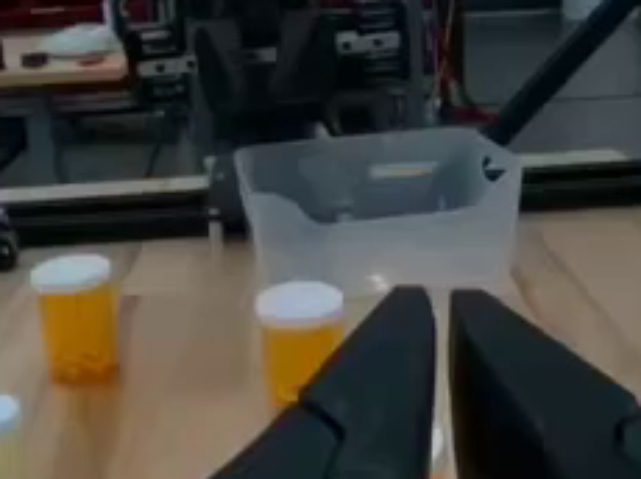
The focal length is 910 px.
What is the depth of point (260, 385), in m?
0.515
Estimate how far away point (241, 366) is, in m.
0.538
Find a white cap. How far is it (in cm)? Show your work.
Location: (294, 307)
Edges: (255, 304), (341, 304)
Size in pixels = 341 - 255 = 86 px
Real size ≈ 4.5 cm
Distance = focal length × real size / size in pixels = 910 × 4.5 / 86 = 47.6 cm
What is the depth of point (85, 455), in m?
0.454
